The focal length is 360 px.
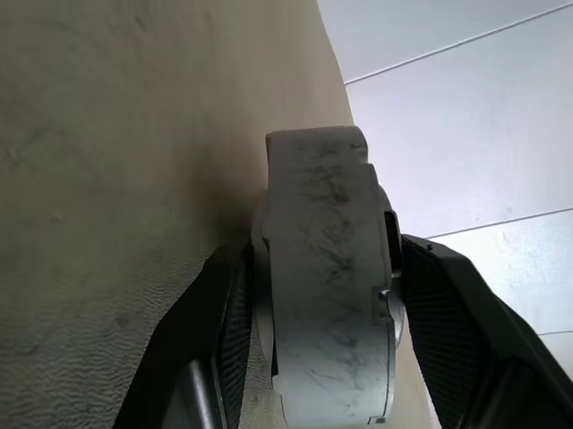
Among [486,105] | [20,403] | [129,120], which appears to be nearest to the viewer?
[20,403]

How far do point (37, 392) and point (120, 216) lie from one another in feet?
0.129

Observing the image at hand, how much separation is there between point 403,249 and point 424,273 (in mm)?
14

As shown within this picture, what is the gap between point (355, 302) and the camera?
0.080m

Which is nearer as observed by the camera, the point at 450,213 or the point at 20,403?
the point at 20,403

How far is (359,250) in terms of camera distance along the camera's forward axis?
0.084m

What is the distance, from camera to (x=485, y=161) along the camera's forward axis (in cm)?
79.7

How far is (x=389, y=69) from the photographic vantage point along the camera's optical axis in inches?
28.85

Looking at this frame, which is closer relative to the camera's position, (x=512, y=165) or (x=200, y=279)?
(x=200, y=279)

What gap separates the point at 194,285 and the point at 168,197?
38 millimetres

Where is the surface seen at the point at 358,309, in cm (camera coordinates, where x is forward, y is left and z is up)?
(8.0, -1.6, -2.1)

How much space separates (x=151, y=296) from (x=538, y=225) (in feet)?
3.165

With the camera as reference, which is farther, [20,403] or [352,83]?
[352,83]

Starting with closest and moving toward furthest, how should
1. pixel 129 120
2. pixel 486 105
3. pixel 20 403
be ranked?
pixel 20 403
pixel 129 120
pixel 486 105

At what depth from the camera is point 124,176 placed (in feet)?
0.293

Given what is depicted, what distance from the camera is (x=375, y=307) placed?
0.080 m

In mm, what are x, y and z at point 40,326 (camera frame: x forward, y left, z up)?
(66, 47, -21)

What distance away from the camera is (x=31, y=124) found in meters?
0.075

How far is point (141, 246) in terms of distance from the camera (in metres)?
0.089

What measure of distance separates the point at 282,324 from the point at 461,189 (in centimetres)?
87.2

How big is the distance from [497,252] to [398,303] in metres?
0.958

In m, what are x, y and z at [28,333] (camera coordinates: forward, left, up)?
(0.065, 0.048, -0.022)

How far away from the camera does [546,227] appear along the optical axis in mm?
815
